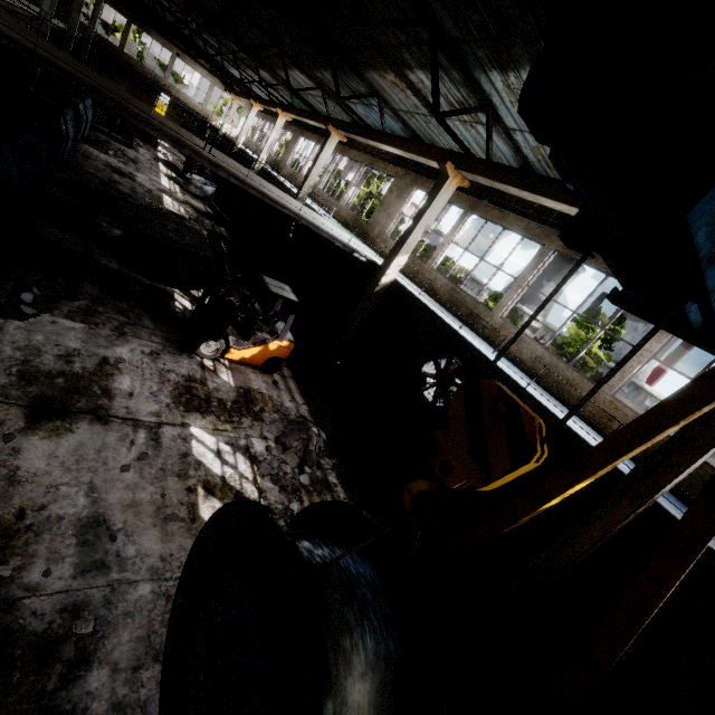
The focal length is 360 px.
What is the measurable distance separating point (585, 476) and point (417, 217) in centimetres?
901

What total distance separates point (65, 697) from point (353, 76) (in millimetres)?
19674

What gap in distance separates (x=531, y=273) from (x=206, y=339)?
10009mm

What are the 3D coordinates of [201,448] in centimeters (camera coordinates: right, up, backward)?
(-296, -173, -679)

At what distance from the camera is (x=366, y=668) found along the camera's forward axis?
6.82ft

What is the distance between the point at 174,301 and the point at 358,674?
36.1 feet

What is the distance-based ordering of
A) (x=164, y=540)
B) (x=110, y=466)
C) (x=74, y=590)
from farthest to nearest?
(x=110, y=466)
(x=164, y=540)
(x=74, y=590)

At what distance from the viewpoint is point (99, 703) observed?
11.4ft

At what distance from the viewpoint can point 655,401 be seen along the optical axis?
42.8 metres

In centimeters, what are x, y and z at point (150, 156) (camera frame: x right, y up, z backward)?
(-1534, 1485, -2647)

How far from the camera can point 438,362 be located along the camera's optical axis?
13461 mm

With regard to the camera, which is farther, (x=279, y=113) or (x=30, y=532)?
(x=279, y=113)

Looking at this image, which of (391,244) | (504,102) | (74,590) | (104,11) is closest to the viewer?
(74,590)

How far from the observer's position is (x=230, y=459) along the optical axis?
6.98m

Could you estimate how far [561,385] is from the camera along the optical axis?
10.0 m

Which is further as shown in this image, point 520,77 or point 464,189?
point 464,189

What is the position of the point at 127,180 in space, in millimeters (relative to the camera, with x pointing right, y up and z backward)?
(-11780, 9086, -18344)

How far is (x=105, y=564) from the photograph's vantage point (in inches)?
174

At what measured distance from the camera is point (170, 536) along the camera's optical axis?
5.14 m

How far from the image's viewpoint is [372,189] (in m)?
51.0

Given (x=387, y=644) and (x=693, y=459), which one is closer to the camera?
(x=387, y=644)

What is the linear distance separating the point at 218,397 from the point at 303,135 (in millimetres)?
28338

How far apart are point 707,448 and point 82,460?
939cm
